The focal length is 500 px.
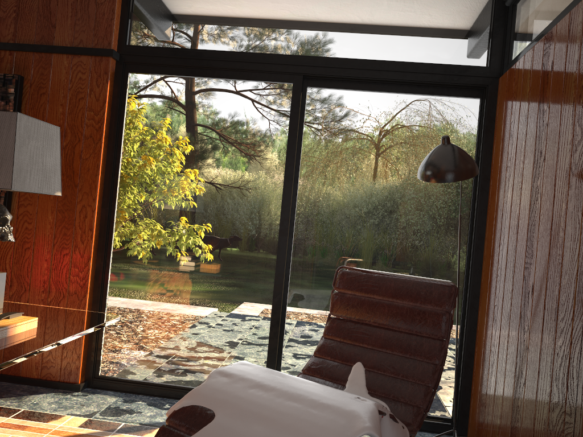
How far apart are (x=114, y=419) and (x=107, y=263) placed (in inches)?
34.6

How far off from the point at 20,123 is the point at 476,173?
180 centimetres

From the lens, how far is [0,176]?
175 cm

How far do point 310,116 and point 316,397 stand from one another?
1792 millimetres

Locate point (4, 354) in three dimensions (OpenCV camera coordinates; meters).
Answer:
(-0.79, 0.37, 1.38)

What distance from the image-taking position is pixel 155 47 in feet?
9.71

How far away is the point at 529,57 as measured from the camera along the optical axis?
2.31 m

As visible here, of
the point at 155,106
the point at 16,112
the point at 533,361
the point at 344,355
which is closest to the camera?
the point at 16,112

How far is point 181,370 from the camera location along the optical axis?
292 cm

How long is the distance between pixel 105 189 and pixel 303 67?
1.36 meters

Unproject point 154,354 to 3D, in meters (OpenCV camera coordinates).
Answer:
(-0.80, 0.79, 2.94)

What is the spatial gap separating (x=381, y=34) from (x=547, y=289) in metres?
1.68

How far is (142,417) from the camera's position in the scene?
260 centimetres

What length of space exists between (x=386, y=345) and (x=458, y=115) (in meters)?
1.40

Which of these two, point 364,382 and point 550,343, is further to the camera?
point 364,382

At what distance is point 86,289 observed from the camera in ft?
9.52

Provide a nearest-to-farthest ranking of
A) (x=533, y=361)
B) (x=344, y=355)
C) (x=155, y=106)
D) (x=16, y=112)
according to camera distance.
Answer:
(x=16, y=112), (x=533, y=361), (x=344, y=355), (x=155, y=106)

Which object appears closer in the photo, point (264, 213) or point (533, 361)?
point (533, 361)

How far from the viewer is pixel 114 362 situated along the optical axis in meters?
2.96

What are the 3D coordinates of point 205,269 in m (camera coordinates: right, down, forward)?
(-0.50, 0.30, 2.92)

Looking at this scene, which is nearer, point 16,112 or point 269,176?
point 16,112

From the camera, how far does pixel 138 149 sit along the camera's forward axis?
2.97 meters

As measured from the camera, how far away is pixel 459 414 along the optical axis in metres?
2.75
